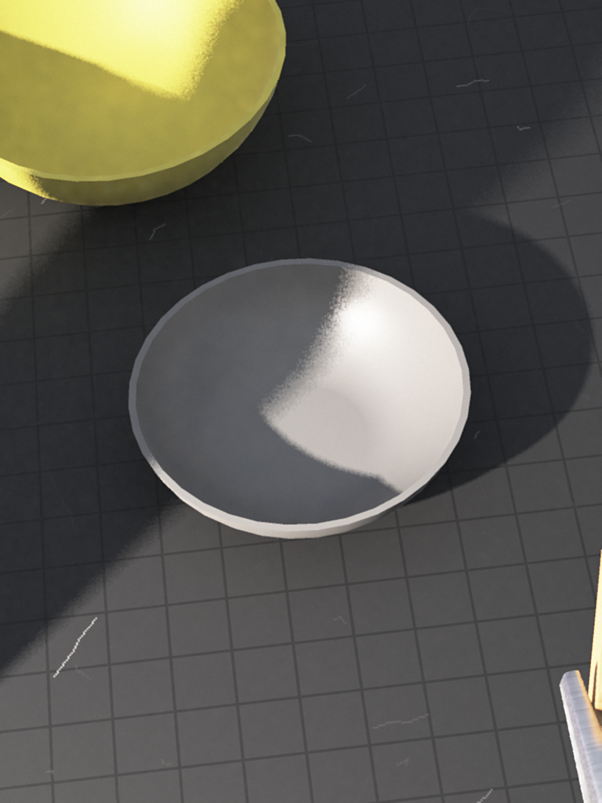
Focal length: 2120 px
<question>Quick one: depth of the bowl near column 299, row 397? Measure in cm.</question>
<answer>91.0</answer>
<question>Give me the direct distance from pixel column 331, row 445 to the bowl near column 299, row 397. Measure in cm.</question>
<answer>2.9</answer>
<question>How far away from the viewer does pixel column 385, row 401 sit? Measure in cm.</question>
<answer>90.5</answer>
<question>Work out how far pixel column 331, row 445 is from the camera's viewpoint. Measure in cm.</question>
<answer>89.3</answer>
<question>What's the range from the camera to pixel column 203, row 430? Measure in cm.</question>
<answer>89.8</answer>
